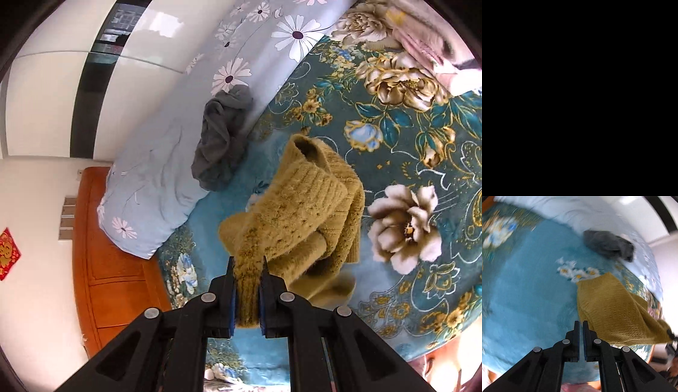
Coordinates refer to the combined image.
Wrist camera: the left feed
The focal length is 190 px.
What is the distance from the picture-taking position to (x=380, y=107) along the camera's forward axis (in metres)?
0.263

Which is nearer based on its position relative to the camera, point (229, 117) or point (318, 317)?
point (318, 317)

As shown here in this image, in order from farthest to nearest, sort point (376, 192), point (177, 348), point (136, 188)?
1. point (136, 188)
2. point (376, 192)
3. point (177, 348)

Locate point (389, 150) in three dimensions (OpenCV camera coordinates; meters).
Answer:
(0.283, -0.115, 0.264)

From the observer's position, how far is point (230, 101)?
0.426m

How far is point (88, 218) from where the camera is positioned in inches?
36.86

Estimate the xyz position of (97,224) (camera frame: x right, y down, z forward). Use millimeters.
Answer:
(-976, 97, 949)

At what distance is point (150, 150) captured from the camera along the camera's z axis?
78.0 cm

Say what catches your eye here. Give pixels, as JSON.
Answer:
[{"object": "plush blue floral blanket", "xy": [407, 145]}, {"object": "fuzzy mustard knit sweater", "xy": [304, 217]}]

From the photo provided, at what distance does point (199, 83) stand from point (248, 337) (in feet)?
3.366

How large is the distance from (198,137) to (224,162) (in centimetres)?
20.1

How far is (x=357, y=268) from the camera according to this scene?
1.011 ft

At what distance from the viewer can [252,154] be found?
53.3 centimetres

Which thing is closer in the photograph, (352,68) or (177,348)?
(177,348)

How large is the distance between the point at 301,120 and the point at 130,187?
79.9 cm

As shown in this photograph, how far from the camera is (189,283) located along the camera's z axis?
790 millimetres

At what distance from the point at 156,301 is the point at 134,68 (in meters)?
1.522

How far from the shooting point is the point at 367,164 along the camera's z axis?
302 mm
